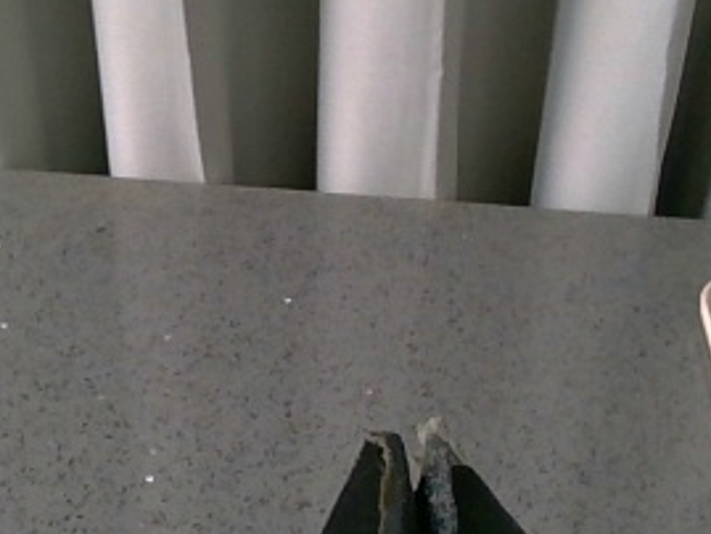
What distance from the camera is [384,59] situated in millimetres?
580

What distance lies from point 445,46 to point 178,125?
163mm

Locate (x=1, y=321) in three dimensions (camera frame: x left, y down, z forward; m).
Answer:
(0.175, 0.027, 0.515)

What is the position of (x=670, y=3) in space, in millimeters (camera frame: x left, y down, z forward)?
(-157, -132, 530)

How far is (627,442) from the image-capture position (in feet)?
1.52

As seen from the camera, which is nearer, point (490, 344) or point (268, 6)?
point (490, 344)

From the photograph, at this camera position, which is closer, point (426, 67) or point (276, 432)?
point (276, 432)

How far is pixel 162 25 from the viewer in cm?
57.2

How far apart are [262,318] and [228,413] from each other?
73 mm

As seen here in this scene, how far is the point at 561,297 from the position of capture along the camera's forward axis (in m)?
0.55

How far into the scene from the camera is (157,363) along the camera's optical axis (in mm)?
492

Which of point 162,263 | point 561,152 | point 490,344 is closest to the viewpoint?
point 490,344

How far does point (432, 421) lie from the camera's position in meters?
0.46

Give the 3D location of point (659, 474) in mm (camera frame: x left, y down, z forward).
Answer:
(-126, 86, 447)

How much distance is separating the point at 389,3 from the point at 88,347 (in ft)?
0.78

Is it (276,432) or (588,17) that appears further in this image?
(588,17)

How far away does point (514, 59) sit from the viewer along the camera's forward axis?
60.0 cm

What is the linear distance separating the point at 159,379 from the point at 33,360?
0.205ft

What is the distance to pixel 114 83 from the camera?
1.990 feet

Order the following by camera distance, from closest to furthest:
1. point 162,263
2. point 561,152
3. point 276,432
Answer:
point 276,432
point 162,263
point 561,152

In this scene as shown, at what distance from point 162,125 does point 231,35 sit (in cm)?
6.9

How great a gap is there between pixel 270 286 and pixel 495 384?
131mm

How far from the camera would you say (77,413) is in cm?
45.9
